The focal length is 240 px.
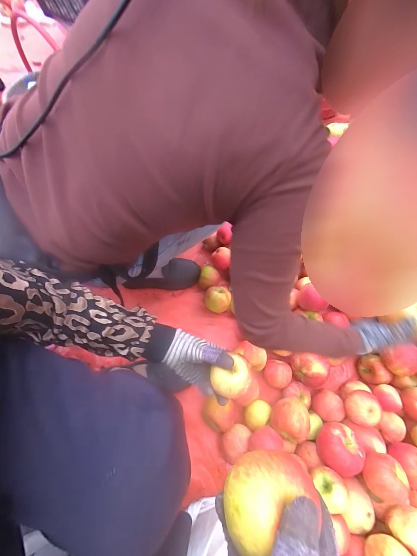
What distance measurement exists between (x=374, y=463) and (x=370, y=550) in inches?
4.97

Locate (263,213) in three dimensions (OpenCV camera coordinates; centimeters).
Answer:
(6.0, -7.1, 26.5)

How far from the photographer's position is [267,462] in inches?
7.65

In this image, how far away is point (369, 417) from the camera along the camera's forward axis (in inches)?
19.80

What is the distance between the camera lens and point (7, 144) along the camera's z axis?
0.364 meters

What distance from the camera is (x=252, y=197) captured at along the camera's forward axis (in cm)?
26.3

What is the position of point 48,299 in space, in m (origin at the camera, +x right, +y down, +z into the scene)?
(-0.213, 0.028, 0.320)

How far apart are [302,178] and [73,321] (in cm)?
34.7

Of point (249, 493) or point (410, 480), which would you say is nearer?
point (249, 493)

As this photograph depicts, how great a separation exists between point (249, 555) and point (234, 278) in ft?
0.847

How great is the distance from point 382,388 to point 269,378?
10.30 inches

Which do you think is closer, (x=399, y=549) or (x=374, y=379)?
(x=399, y=549)

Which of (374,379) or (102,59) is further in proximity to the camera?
(374,379)

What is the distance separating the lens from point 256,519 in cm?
16.9

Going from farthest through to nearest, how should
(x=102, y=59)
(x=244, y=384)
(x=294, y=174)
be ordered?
(x=244, y=384) → (x=102, y=59) → (x=294, y=174)

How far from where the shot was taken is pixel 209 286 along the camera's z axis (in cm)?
68.6

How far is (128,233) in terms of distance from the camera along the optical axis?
1.139ft

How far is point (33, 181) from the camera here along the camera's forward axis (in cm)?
36.7

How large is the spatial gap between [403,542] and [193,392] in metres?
0.441

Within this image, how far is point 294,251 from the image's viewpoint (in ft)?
0.946

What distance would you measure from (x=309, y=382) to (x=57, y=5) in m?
1.877

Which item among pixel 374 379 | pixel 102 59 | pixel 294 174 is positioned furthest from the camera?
pixel 374 379

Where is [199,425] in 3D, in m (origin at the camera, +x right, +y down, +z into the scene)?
(-0.022, 0.353, 0.577)
